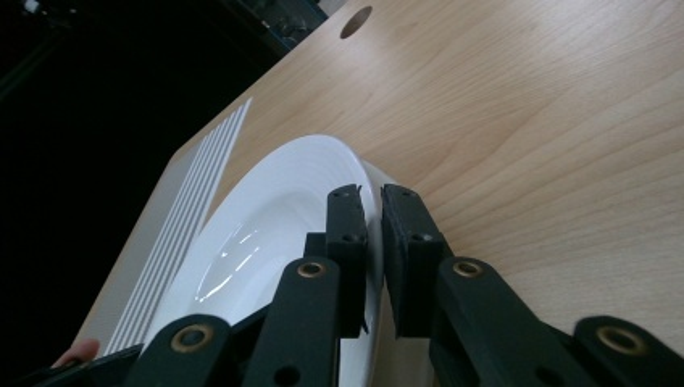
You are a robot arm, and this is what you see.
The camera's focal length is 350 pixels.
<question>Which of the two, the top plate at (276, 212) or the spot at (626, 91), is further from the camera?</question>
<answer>top plate at (276, 212)</answer>
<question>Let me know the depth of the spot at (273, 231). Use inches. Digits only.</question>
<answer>8.6</answer>
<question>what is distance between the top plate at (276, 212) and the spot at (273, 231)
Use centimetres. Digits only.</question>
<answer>1.3</answer>
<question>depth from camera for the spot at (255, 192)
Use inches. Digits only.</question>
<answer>8.7</answer>
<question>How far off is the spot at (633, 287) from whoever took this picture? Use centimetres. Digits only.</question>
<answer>11.3</answer>
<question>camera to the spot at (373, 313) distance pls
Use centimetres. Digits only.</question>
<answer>8.3</answer>
